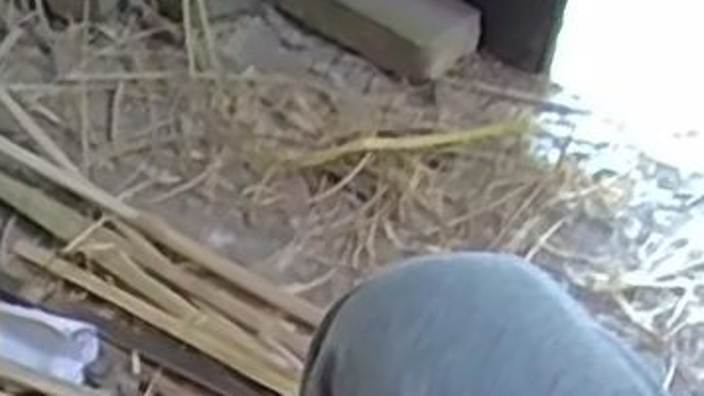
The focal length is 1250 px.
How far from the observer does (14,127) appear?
1.181 meters

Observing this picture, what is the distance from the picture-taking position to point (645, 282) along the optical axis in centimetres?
114.4

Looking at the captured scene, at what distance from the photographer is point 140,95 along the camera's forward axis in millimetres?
1251

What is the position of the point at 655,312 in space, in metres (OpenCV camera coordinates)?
(0.265, 0.100, 1.118)

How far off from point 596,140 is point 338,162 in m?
0.265

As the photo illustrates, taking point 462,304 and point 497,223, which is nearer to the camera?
point 462,304

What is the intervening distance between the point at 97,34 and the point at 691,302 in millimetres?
654

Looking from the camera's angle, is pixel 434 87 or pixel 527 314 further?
pixel 434 87

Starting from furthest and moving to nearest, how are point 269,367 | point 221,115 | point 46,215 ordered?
point 221,115
point 46,215
point 269,367

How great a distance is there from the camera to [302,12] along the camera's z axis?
134.6 centimetres

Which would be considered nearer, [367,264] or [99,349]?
[99,349]

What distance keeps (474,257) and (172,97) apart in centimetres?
78.6

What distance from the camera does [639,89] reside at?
51.47 inches

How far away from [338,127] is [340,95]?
0.214 feet

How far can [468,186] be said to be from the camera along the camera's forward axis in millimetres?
1198

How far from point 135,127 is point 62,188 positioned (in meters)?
0.119

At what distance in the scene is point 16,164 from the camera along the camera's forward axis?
1.150m

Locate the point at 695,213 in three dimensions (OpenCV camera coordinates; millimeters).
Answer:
(325, 15, 1214)

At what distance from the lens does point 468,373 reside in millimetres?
464

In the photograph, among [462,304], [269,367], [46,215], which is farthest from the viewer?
[46,215]

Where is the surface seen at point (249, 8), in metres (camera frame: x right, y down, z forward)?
(-0.112, -0.208, 1.361)

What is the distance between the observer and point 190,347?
1.012 metres

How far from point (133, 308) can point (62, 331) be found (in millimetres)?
66
